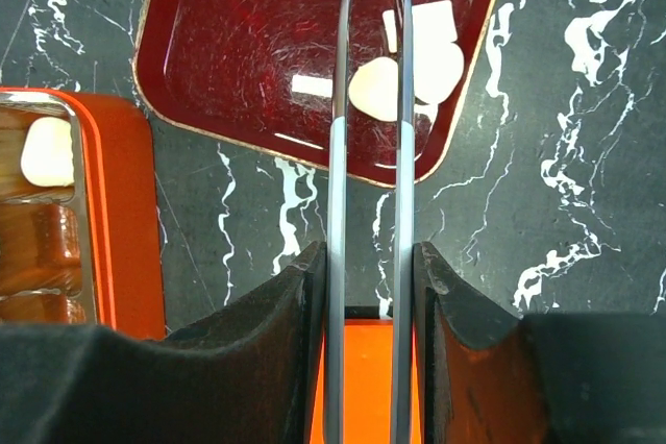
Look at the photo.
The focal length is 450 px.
<question>If this photo were flipped top-to-bottom, on which side of centre would the orange compartmented box at column 53, row 245 be: right or left?</question>
<answer>Left</answer>
<question>Suppose two copies of the orange compartmented box at column 53, row 245 slid sideways at the same speed in opposite directions. Which way, left or right, is the one that exits the photo first going?</question>
<answer>Left</answer>
